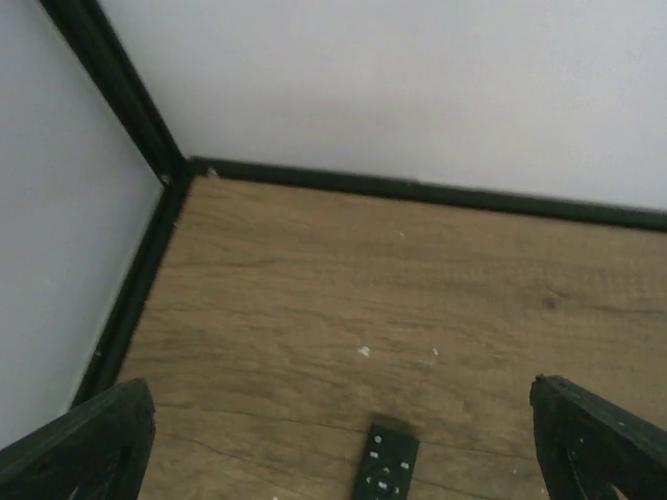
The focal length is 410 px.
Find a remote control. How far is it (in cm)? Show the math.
Position in the image: (390, 455)
Edge pixels: (362, 461), (412, 473)
Apparent span = √((412 - 362)² + (473 - 461)²) = 51 px
True span ≈ 3.9 cm
Distance = focal length · true span / apparent span = 410 · 3.9 / 51 = 31.4 cm
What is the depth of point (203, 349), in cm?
36.7
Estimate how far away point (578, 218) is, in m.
0.419
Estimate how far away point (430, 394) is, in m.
0.345
